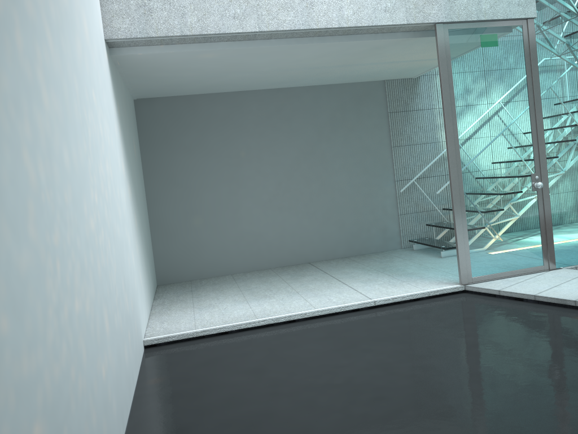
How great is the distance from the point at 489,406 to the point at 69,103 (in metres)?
2.11

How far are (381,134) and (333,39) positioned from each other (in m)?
2.19

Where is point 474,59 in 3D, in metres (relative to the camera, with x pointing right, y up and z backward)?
(1.46, 1.10, -3.93)

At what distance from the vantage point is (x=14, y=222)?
1.14m

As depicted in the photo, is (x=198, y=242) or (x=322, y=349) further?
(x=198, y=242)

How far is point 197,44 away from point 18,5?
2.34 meters

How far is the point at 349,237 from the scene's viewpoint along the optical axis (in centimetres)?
583

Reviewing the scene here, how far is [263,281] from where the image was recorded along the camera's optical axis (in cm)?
498

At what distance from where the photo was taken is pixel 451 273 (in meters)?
4.41

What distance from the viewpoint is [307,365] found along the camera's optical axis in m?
2.80

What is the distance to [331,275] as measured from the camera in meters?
4.88

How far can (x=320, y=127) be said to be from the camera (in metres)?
5.73

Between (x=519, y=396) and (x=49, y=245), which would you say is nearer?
(x=49, y=245)

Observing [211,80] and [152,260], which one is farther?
[152,260]

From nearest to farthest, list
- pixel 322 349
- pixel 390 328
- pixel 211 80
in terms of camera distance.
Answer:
pixel 322 349 → pixel 390 328 → pixel 211 80

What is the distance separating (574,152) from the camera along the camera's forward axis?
13.6ft

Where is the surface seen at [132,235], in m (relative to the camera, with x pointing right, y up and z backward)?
(-1.12, -0.26, -3.60)

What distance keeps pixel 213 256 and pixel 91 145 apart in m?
3.31

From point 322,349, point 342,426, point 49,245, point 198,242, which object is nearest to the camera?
point 49,245

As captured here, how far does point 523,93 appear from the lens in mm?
4029

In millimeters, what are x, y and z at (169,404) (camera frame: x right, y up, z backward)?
(-599, -1023, -2497)

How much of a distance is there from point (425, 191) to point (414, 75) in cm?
137

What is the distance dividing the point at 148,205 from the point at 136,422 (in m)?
3.26
